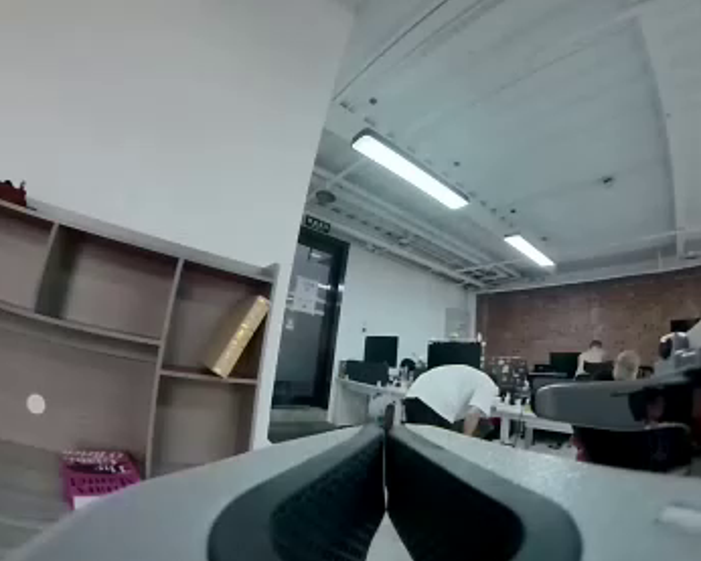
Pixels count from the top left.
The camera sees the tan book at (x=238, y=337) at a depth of 75.4 cm.
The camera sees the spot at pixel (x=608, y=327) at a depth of 400.1 cm.
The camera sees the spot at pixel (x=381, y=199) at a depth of 350.6 cm.
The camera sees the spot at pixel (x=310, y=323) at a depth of 413.9 cm.
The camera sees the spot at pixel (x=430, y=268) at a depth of 533.3 cm.
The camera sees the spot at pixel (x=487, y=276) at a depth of 547.3 cm.
